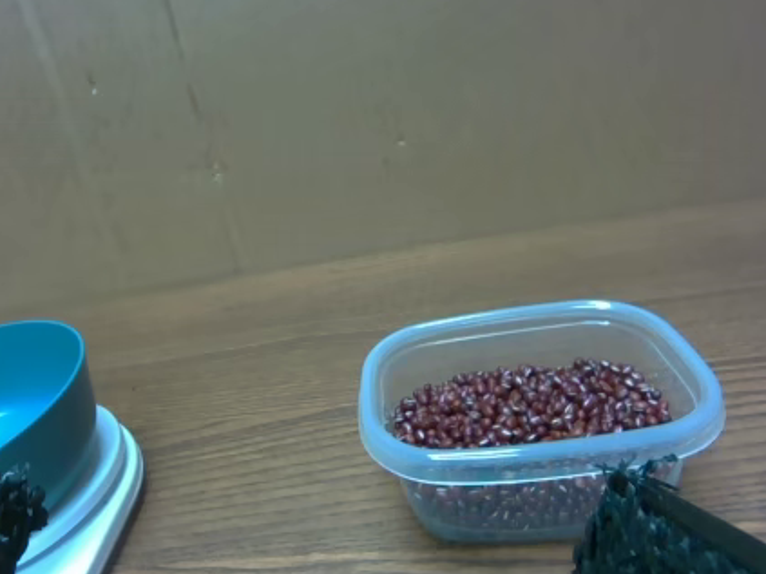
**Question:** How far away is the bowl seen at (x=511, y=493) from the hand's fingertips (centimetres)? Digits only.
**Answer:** 18.6

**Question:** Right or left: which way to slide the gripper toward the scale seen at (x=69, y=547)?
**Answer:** left

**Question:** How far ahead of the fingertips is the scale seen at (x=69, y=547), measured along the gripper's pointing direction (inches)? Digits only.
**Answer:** 6.0

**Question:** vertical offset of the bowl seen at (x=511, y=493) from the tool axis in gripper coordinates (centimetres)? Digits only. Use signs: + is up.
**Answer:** -11.3

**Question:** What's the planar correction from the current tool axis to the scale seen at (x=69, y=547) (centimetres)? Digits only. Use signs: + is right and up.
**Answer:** [-13.2, -18.4]

